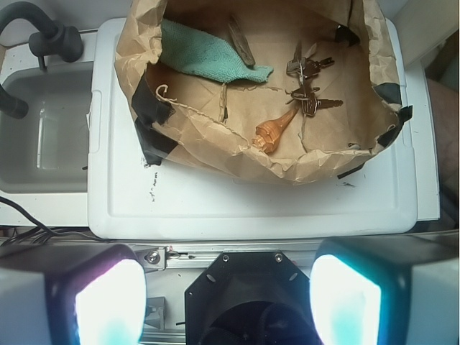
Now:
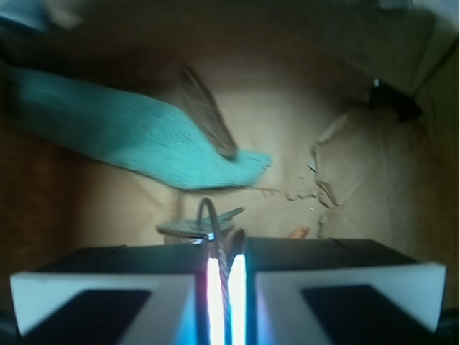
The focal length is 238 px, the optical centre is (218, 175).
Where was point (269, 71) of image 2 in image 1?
[275, 20]
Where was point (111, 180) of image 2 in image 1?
[185, 82]
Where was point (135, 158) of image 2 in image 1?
[199, 68]
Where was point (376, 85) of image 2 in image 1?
[338, 27]
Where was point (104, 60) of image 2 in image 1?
[187, 12]
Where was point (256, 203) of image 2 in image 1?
[267, 95]
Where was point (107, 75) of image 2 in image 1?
[185, 22]
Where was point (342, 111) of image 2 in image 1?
[318, 43]
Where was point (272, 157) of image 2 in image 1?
[277, 70]
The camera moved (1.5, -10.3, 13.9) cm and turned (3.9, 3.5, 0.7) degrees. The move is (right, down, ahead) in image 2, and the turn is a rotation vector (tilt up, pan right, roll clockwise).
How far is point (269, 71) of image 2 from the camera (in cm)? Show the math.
Same point in image 1: (275, 20)
Lens distortion: too large to triangulate
Depth by eye ≈ 17.3 cm
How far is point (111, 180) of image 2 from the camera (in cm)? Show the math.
Same point in image 1: (185, 82)
Lens distortion: small
With the camera's turn undone = (185, 82) rotated by (-3.9, -3.5, -0.7) degrees = (170, 100)
Shift in y = 100 - 180 = -80 px
Pixels from centre = 100 - 175 = -75 px
Depth = (focal length × move down - pixels from centre × move ahead) / shift = (238 × (-10.3) - (-75) × 13.9) / (-80) = (-2451.4 - (-1042.5)) / (-80) = -1408.9 / (-80) = 17.6 cm
